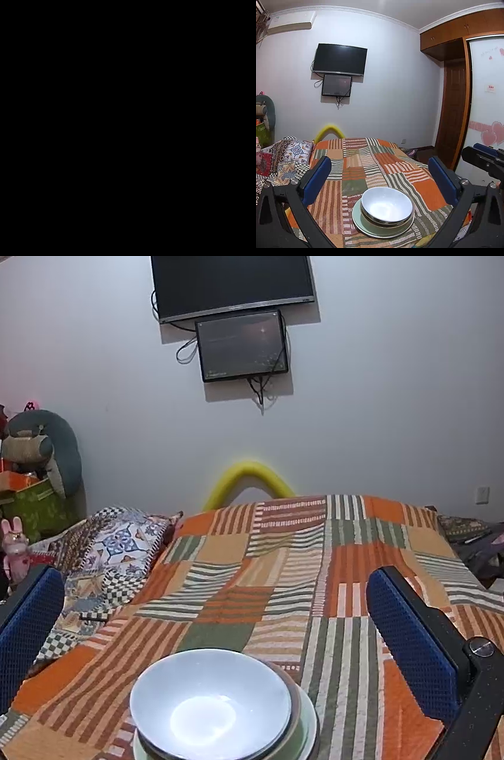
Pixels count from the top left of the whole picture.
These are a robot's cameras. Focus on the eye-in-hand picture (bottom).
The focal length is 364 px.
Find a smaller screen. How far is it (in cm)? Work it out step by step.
Location: (243, 346)
Endpoints: (199, 351), (285, 340)
Size in the image = √((285 − 199)² + (351 − 340)²) = 87 px
Physical size ≈ 38.3 cm
Depth = focal length × physical size ÷ size in the image = 364 × 38.3 ÷ 87 = 160.2 cm
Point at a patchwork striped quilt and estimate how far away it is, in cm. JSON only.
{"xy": [282, 579], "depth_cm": 66.3}
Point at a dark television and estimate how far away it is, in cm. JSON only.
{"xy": [232, 269], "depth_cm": 146.0}
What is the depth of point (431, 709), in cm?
6.7
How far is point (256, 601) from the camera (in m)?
0.595
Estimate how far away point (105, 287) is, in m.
1.664
